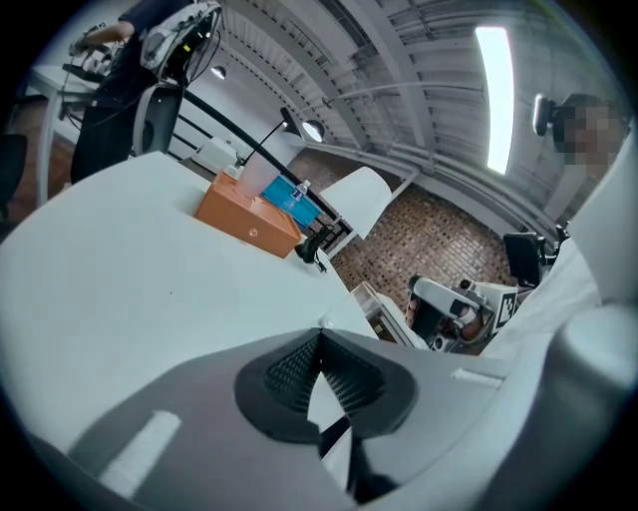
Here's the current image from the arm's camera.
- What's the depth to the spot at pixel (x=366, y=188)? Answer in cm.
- ~40.2 cm
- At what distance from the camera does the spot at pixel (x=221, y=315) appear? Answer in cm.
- ~16.5 cm
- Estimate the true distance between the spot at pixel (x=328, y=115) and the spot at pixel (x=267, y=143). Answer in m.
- ~2.218 m
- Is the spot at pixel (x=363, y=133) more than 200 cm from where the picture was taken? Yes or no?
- Yes
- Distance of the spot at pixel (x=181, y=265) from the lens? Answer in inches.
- ~6.4 in
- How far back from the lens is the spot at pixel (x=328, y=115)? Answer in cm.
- ~336.2 cm
